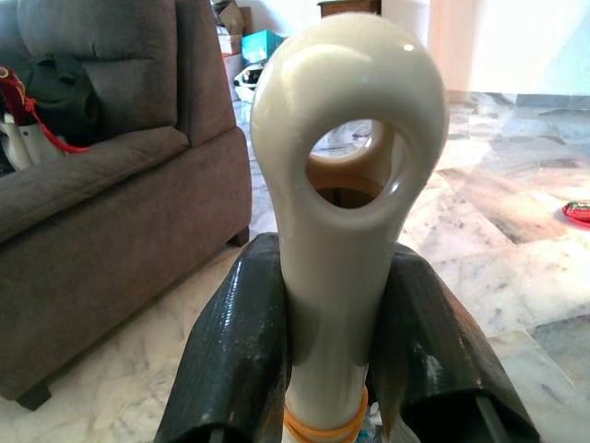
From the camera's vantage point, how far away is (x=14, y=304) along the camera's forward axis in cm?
80.1

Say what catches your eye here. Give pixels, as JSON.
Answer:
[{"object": "broom handle", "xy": [344, 211]}]

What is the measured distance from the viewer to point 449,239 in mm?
1281

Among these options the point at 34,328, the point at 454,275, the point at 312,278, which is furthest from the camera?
the point at 454,275

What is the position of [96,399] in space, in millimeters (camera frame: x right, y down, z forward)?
(-494, 453, 921)

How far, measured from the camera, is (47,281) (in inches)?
32.64

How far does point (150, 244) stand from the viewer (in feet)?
3.221

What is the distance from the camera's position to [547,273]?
3.569 feet

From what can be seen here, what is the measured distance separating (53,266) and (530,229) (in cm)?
141.3

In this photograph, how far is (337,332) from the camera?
7.3cm

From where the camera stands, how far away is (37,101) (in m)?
0.870

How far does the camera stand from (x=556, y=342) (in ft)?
2.950

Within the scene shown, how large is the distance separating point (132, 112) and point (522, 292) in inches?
45.32

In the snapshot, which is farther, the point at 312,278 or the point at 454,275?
the point at 454,275

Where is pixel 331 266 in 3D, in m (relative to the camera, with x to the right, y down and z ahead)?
(0.006, 0.009, 0.064)

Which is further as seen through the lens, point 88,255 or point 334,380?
point 88,255

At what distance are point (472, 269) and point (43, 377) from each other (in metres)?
1.185

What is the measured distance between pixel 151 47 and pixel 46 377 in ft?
2.699
